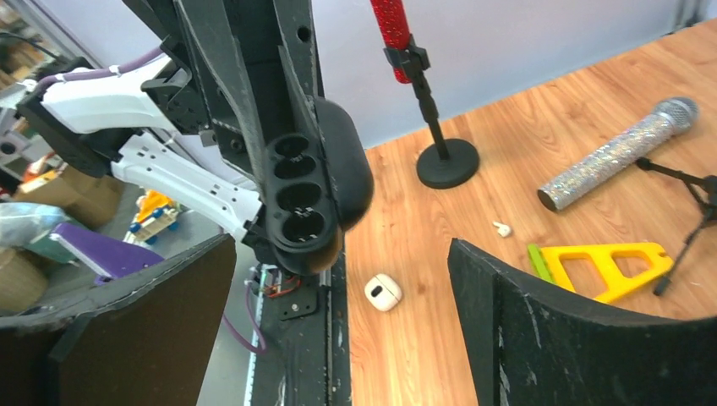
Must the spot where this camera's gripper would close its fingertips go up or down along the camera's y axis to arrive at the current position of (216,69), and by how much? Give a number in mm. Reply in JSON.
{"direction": "up", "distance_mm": 79}

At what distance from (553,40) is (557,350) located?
76.9cm

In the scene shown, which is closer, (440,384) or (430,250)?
(440,384)

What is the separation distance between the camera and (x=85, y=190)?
266.2 centimetres

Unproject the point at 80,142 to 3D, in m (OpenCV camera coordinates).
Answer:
(-0.332, -0.071, 0.435)

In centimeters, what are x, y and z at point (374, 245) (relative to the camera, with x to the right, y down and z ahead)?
(3.2, 7.4, 59.9)

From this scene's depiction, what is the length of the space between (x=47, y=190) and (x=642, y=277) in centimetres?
331.0

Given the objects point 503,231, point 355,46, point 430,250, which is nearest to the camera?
point 503,231

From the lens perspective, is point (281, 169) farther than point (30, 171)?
No

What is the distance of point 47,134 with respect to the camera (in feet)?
1.370

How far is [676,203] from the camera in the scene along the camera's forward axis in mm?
445

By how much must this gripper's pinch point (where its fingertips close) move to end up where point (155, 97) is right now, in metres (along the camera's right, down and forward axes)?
(-0.173, -0.111, 0.174)

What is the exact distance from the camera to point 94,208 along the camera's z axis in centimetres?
268.4

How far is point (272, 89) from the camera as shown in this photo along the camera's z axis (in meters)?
0.208

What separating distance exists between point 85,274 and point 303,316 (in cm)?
259.0

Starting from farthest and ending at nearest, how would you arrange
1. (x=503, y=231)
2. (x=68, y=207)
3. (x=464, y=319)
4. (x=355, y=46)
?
(x=68, y=207) → (x=355, y=46) → (x=503, y=231) → (x=464, y=319)

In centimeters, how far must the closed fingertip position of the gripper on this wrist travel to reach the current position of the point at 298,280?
47.5

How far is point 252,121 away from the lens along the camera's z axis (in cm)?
15.8

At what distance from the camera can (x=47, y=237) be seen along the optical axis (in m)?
2.480

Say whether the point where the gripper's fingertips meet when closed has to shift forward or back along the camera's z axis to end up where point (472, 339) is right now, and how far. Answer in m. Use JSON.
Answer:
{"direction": "back", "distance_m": 0.030}

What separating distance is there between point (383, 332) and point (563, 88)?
52.9 cm

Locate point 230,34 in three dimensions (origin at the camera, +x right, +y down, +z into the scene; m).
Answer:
(-0.059, -0.079, 0.172)

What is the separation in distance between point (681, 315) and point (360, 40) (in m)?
0.602

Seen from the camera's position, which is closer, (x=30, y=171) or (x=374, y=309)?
(x=374, y=309)

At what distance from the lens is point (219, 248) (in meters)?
0.136

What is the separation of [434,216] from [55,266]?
10.501ft

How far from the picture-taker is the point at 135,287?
0.092m
